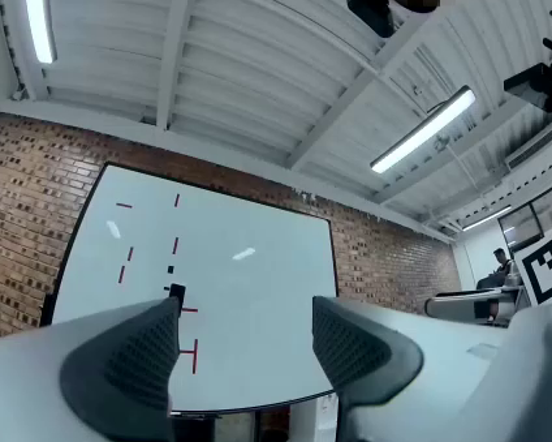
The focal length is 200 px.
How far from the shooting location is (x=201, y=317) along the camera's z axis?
63.4 centimetres

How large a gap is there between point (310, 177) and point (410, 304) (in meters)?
2.33

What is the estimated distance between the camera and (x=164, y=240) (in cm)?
66.7

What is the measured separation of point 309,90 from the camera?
62.84 inches

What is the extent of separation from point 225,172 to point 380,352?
190.5 centimetres

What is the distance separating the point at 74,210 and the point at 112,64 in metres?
1.35

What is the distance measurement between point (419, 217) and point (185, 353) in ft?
15.57

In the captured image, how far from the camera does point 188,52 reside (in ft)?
3.85

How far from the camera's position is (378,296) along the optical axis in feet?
7.27

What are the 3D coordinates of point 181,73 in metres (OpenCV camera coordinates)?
(-0.805, -1.302, 1.334)

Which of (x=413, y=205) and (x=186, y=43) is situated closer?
(x=186, y=43)

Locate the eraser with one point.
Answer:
(175, 296)

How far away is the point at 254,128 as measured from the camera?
1.97m

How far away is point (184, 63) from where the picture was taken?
1247 millimetres

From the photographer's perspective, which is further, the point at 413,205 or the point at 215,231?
the point at 413,205

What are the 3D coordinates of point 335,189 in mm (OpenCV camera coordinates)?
(809, -417, 2625)

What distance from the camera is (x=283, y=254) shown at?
0.91 m

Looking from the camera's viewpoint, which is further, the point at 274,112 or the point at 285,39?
the point at 274,112
